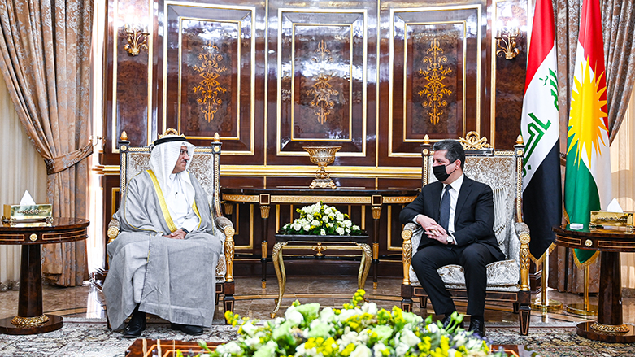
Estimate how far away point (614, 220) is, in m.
3.36
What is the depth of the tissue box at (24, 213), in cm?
343.4
